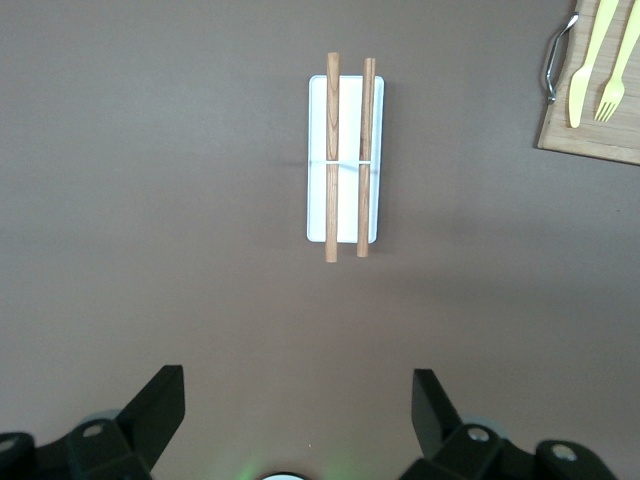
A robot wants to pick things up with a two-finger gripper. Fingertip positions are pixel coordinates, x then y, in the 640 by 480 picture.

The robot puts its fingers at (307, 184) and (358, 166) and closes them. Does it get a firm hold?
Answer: Yes

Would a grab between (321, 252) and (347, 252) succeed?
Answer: No

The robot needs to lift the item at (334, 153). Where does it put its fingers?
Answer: [[317, 163], [346, 163]]

